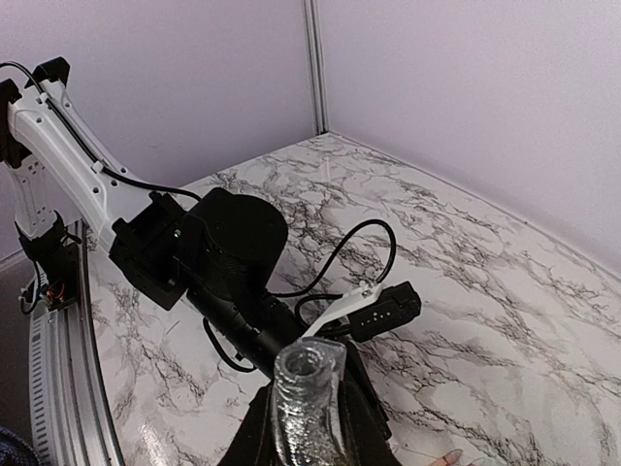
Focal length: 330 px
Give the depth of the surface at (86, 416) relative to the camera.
314 mm
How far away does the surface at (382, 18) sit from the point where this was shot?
636 mm
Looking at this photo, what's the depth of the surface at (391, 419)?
300 mm
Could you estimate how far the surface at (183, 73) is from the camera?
710 mm
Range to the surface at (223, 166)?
889 mm
